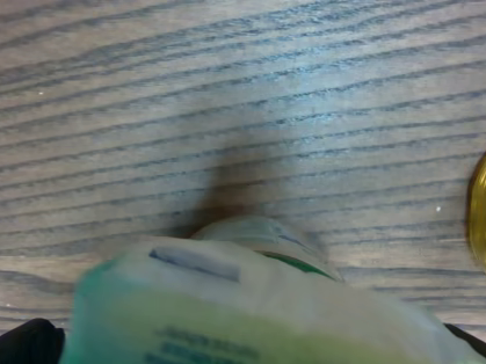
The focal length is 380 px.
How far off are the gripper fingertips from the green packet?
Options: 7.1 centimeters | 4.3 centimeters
4.3 centimeters
